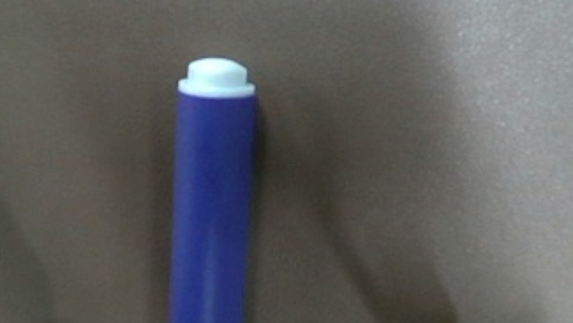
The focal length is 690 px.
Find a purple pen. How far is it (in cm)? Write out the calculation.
Position in the image: (214, 94)
Endpoints: (171, 283), (243, 286)
Size in pixels = sqrt((243 - 171)^2 + (286 - 283)^2) = 72 px
Actual size ≈ 1.5 cm
Distance from the camera = focal length * actual size / size in pixels = 690 * 1.5 / 72 = 14.4 cm
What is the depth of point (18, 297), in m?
0.150
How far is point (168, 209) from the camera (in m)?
0.145
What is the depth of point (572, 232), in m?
0.139
